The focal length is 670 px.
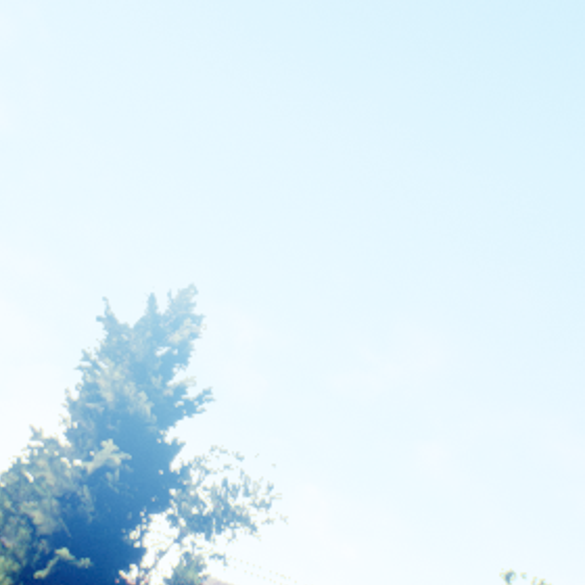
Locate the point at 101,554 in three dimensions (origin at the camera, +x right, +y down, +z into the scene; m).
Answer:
(-5.73, 7.72, 19.08)

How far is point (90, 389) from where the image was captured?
20.7 m

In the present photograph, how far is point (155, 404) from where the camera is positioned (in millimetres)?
20462

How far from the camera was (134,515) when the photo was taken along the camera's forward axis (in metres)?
20.2

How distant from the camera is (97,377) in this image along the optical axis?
1994cm

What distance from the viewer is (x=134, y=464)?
65.6 feet

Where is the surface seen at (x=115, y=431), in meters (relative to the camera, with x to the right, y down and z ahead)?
(-5.56, 4.31, 20.01)

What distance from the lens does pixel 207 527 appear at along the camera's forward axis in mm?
63070

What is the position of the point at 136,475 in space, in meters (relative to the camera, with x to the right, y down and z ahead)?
(-4.85, 5.57, 19.83)

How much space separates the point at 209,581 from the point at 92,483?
128ft

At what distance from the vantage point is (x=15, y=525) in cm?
1900

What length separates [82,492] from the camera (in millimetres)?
19875

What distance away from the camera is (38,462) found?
19.5 m
